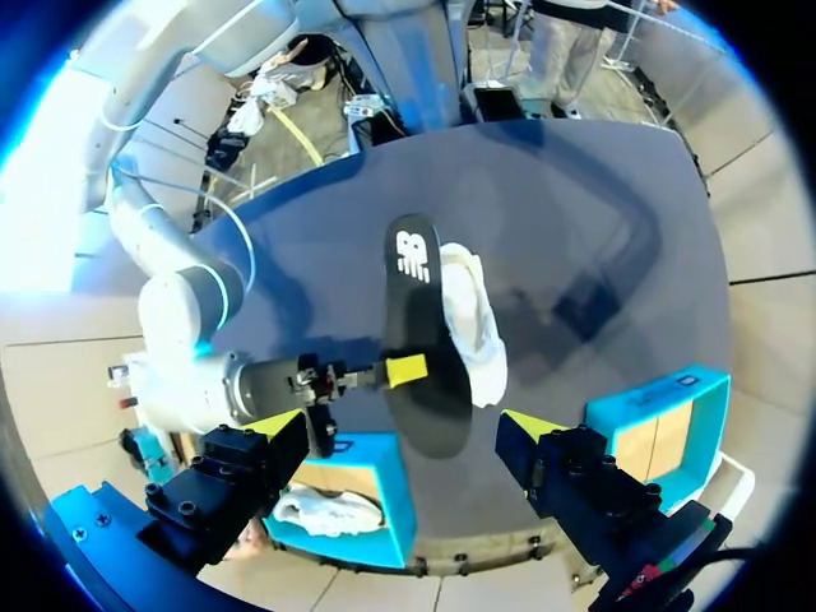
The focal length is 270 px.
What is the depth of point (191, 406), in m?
0.214
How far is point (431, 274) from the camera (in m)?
0.269
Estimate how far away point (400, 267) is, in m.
0.274
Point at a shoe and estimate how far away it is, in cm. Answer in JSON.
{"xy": [468, 313], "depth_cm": 40.6}
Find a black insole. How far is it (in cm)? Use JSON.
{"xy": [431, 408], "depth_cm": 25.8}
